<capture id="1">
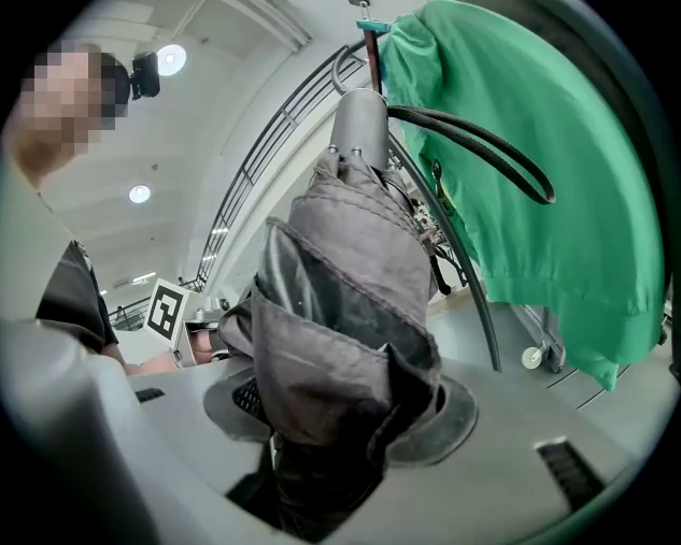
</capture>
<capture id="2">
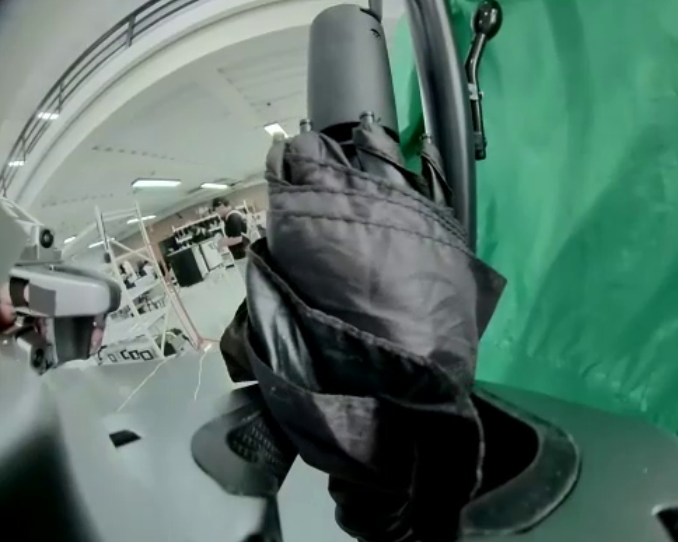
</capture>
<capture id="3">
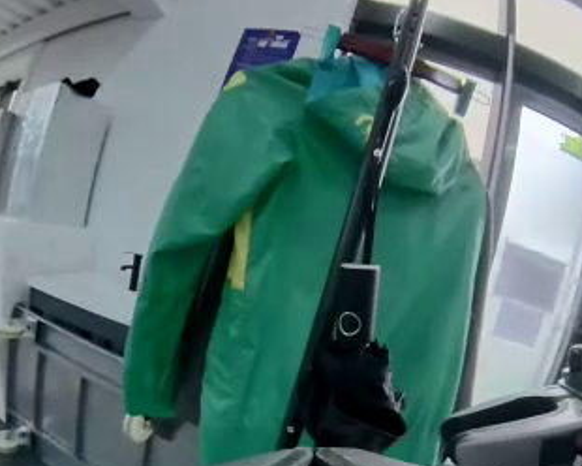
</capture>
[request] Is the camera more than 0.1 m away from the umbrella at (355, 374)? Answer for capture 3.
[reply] yep
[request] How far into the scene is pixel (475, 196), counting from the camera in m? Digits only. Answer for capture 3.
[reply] 0.43
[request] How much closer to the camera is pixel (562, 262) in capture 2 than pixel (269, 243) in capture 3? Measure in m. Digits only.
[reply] 0.28
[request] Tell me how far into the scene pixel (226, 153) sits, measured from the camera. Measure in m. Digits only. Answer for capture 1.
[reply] 2.45
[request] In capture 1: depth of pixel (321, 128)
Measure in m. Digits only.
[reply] 1.60
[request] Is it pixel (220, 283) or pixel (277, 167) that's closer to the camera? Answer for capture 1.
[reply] pixel (277, 167)
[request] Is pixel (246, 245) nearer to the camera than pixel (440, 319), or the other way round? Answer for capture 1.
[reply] pixel (440, 319)
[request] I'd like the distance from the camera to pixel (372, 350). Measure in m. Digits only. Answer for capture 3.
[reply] 0.21
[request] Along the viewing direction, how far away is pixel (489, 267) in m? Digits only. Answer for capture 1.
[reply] 0.33
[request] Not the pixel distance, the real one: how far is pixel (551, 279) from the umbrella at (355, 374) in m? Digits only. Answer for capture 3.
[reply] 1.76
